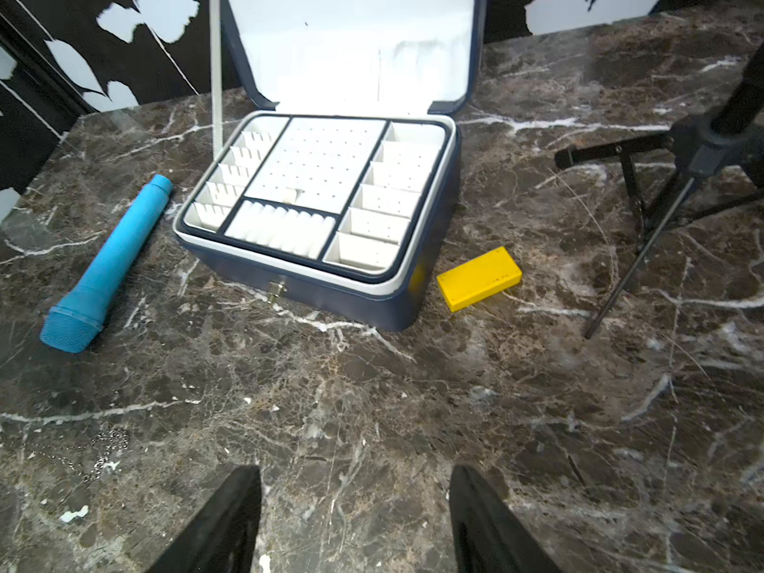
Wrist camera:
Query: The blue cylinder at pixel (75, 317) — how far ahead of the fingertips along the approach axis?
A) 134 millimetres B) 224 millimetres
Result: B)
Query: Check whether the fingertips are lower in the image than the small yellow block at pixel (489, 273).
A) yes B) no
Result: A)
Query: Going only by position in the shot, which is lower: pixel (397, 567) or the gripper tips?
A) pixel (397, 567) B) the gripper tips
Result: A)
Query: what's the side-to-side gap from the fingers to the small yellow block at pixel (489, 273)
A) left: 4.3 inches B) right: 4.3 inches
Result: B)
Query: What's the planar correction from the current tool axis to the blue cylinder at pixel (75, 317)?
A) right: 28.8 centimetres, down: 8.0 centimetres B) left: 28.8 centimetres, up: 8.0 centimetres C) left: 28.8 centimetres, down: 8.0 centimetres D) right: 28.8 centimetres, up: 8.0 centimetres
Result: C)
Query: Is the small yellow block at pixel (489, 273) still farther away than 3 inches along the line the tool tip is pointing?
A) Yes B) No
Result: A)
